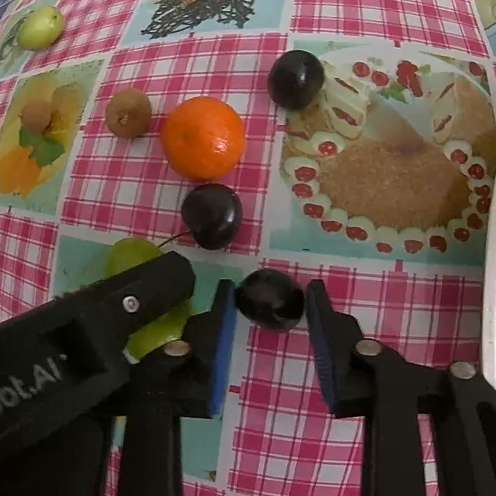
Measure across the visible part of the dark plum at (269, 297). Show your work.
Actual size ≈ 2.2 cm
Edges: (262, 327), (277, 270)
Size in pixels = √((277 − 262)² + (327 − 270)²) = 59 px
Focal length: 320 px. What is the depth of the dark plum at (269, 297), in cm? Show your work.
Depth = focal length × actual size / size in pixels = 320 × 2.2 / 59 = 11.9 cm
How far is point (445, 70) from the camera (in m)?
0.141
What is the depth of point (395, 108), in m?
0.141
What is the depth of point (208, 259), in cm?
13.9
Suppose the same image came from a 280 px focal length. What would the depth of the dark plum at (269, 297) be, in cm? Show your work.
Depth = focal length × actual size / size in pixels = 280 × 2.2 / 59 = 10.4 cm
